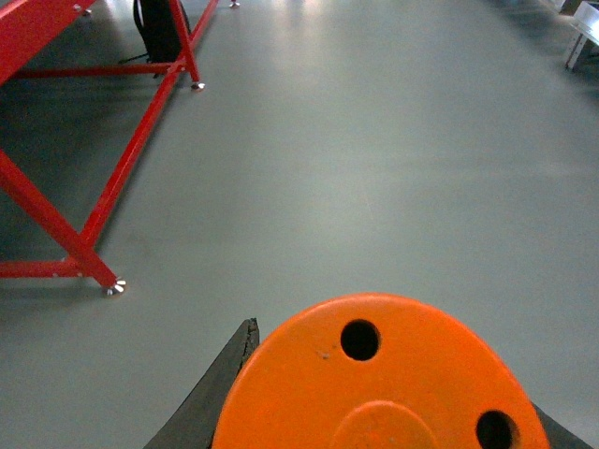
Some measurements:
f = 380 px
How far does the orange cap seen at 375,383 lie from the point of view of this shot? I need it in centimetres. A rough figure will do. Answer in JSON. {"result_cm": 7}
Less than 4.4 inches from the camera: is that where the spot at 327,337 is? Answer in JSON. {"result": true}
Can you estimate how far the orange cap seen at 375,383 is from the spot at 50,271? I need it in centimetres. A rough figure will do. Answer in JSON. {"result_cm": 142}
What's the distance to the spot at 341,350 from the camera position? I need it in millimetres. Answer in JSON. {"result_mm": 68}
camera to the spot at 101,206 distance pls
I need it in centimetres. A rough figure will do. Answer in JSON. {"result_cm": 140}
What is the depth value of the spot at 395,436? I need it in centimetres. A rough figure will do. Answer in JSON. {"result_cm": 6}
